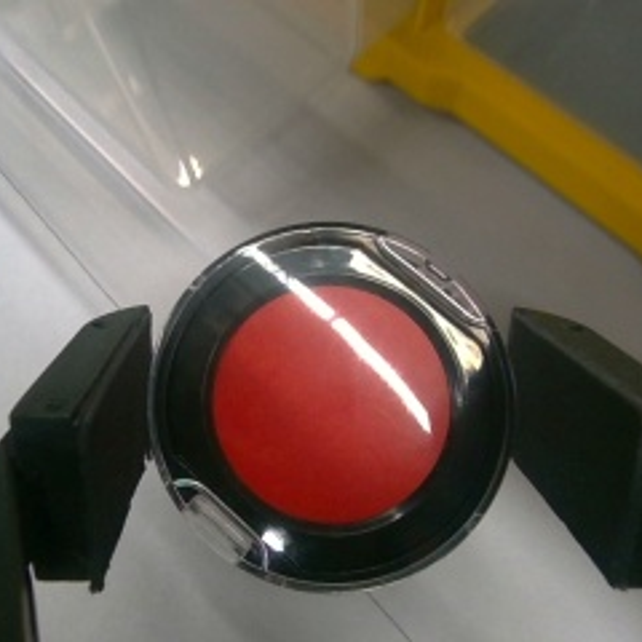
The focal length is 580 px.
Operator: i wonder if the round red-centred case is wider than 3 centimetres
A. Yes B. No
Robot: A
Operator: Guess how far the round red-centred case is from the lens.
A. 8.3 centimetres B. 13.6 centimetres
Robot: A
